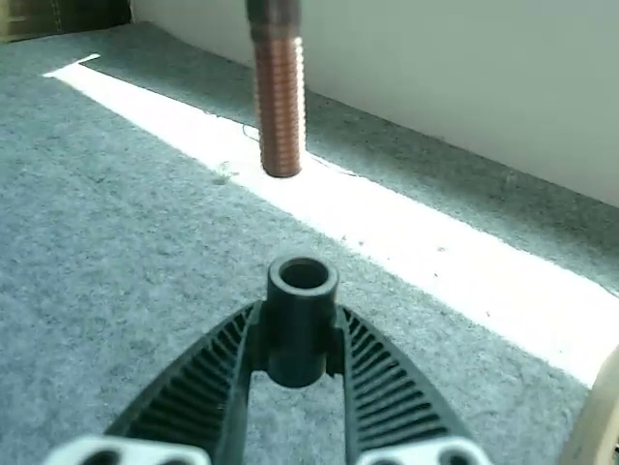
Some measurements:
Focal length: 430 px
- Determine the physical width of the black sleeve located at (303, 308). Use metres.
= 0.018
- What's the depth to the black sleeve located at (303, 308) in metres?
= 0.105
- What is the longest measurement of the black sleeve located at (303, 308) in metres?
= 0.037
